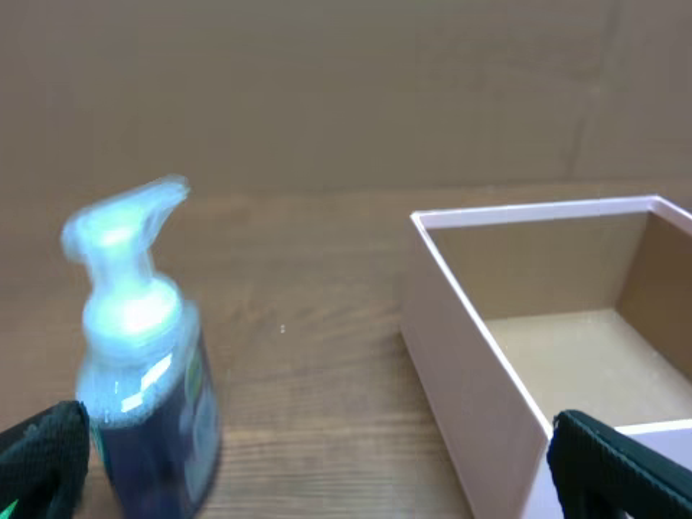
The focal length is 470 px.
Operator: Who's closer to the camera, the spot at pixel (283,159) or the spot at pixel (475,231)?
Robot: spot at pixel (475,231)
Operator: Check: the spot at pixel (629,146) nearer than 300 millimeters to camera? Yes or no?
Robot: No.
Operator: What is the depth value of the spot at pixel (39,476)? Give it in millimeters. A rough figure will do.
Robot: 76
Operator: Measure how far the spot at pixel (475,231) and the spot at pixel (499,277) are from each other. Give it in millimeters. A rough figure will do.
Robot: 48
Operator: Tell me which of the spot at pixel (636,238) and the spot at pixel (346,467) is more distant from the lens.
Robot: spot at pixel (636,238)
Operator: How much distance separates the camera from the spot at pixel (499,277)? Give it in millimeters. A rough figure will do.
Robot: 361
